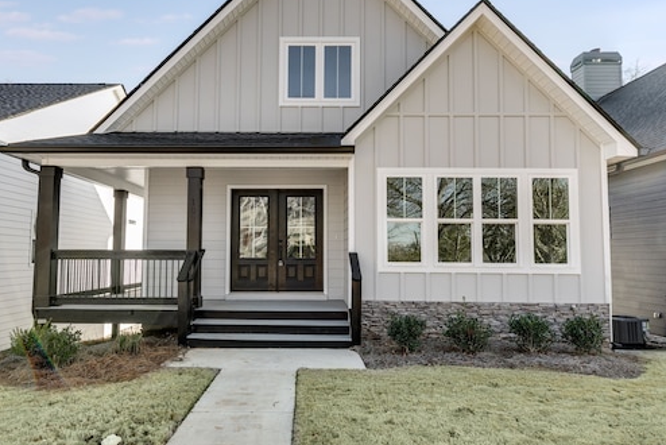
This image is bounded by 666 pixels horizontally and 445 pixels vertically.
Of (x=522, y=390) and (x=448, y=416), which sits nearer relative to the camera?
(x=448, y=416)

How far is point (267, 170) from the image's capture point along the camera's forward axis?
30.9 ft

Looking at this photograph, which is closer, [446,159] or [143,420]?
[143,420]

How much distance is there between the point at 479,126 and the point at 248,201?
4.61 meters

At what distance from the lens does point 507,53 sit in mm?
7965

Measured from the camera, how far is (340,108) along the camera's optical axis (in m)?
9.52

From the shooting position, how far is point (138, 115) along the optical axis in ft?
30.7

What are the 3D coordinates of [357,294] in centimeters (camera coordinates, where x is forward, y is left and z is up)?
(745, -37, -111)

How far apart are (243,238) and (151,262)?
75.0 inches

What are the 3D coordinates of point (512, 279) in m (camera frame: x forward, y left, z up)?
(7.96, -2.89, -0.92)

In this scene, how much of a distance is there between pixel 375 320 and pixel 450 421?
3440 millimetres

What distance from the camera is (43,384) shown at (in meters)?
5.29

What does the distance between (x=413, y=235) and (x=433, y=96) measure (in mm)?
2333

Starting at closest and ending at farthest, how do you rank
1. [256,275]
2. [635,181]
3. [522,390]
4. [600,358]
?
[522,390] → [600,358] → [256,275] → [635,181]

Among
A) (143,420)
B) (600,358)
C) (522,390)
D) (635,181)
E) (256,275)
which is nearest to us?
(143,420)

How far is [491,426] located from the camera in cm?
429

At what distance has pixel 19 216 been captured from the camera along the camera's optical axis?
10852 millimetres

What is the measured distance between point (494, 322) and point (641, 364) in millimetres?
1945

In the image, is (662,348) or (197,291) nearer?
(197,291)

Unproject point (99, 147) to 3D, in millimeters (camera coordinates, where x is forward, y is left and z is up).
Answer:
(7495, 3840, 1226)

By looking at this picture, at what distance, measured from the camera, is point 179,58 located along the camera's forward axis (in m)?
9.09

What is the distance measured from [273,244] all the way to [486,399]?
547 centimetres

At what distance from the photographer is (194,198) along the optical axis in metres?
7.82
